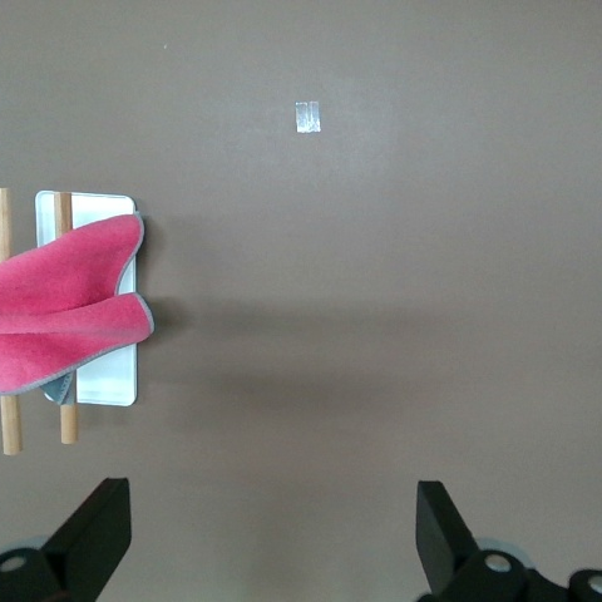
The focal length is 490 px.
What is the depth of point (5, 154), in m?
0.516
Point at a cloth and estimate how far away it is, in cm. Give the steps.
Pixel: (14, 329)
Endpoints: (15, 256), (67, 373)
Apparent size = √((67 - 15)² + (373 - 256)²) = 128 px
Actual size ≈ 10.9 cm
Depth = focal length · actual size / apparent size = 490 · 10.9 / 128 = 41.7 cm
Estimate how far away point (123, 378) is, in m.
0.560
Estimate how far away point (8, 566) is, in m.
0.102
